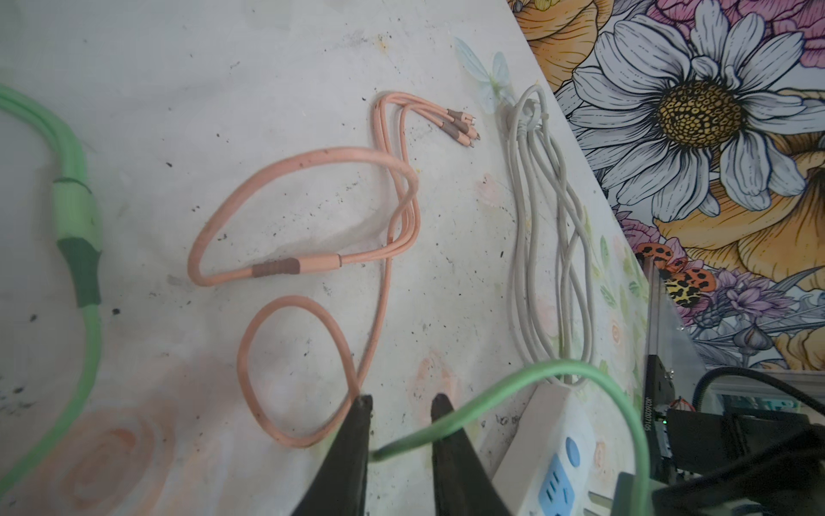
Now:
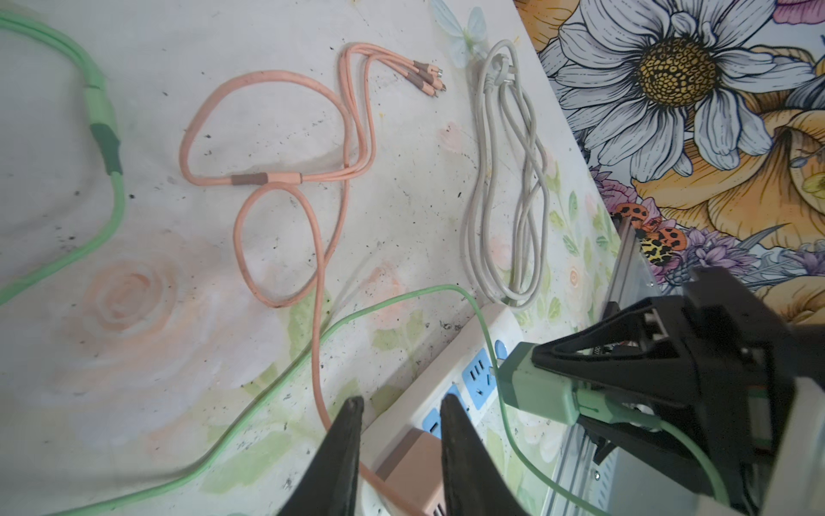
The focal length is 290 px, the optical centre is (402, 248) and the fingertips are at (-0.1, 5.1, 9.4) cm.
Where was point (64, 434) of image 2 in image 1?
out of view
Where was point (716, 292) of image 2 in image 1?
out of view
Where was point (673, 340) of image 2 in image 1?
out of view
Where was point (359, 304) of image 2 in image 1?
[407, 414]
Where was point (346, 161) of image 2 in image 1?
[390, 234]
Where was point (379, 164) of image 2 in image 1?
[422, 230]
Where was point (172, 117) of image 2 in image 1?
[176, 194]
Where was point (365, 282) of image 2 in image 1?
[412, 380]
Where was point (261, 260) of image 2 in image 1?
[288, 375]
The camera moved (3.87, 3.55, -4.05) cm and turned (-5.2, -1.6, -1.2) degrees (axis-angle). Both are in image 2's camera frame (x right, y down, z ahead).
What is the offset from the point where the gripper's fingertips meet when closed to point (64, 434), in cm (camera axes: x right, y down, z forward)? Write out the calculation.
Match in image 1: out of view, so can't triangulate
Depth by eye ≈ 12.8 cm
Right of the camera ≈ -14.9 cm
Down from the camera ≈ 7.7 cm
From the fingertips = (right, down, depth) − fingertips = (-14.9, 7.7, 12.8) − (-0.1, 5.1, 9.4) = (-14.8, 2.6, 3.4) cm
If I closed now, would that point be between the fingertips? no
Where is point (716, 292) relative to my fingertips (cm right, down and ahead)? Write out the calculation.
Match in image 1: out of view, so can't triangulate
Depth by eye ≈ 14.1 cm
Right of the camera = (x − centre x) × depth / focal length = (716 − 402) × 14.1 / 290 = 15.3 cm
Down from the camera = (y − centre y) × depth / focal length = (292 − 248) × 14.1 / 290 = 2.1 cm
From the fingertips = (right, down, depth) − fingertips = (15.3, 2.1, 14.1) − (-0.1, 5.1, 9.4) = (15.4, -3.0, 4.7) cm
If I closed now, would that point be between the fingertips? no
